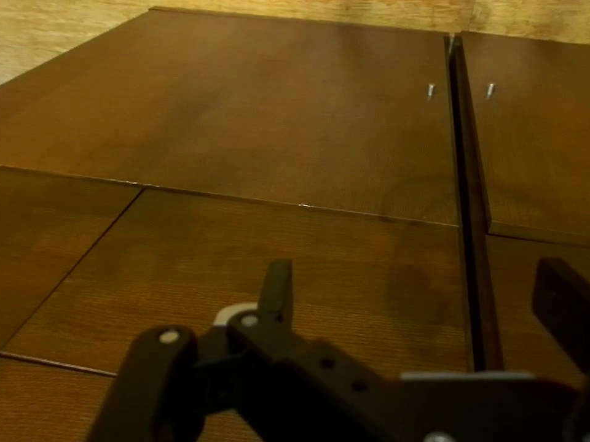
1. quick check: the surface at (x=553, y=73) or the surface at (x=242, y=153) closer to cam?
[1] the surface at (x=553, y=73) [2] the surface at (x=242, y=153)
2
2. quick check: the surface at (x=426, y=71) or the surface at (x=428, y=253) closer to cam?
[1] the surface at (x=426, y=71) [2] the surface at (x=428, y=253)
2
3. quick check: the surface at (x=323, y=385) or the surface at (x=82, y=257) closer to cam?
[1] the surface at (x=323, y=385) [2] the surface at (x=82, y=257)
1
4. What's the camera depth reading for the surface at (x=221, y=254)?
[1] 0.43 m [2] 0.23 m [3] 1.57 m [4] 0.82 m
1
